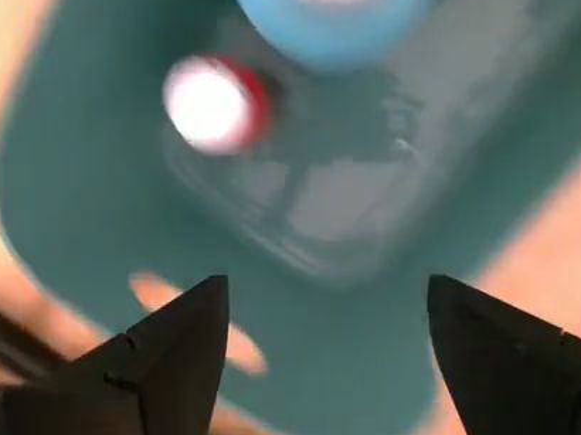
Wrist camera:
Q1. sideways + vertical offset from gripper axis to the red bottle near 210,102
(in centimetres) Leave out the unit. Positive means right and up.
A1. [-4, 4]

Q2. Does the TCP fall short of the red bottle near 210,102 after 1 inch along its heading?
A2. Yes.

